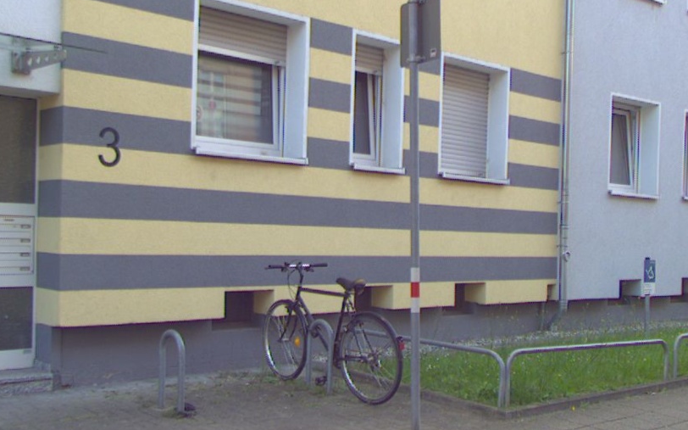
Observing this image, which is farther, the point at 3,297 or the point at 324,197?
the point at 324,197

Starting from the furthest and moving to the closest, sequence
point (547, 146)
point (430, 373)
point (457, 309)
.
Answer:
1. point (547, 146)
2. point (457, 309)
3. point (430, 373)

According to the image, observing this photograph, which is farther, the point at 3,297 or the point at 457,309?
the point at 457,309

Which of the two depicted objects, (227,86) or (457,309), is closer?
(227,86)

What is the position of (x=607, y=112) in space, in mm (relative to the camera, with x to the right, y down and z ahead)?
(3603, -1351, 11666)

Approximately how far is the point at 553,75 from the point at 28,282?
23.1 ft

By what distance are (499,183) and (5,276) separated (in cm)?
586

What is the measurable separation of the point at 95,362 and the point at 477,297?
196 inches

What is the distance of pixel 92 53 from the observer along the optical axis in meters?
6.57

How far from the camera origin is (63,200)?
6464 millimetres

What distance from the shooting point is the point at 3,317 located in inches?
262

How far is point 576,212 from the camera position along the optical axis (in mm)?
11295

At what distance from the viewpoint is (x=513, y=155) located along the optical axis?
10.4 meters

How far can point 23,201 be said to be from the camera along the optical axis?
670cm

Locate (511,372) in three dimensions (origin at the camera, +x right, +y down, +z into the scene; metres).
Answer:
(1.44, 1.31, 7.26)

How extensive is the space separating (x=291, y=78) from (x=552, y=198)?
168 inches

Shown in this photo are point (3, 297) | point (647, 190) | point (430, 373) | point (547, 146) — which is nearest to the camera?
point (3, 297)

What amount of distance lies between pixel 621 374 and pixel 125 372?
4535 mm

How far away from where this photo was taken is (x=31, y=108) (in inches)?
273

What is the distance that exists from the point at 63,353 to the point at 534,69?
22.0 feet

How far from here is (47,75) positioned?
6465 mm

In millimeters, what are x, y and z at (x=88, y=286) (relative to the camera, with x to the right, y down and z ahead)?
(-2026, 544, 6599)

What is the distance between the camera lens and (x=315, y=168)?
27.0ft
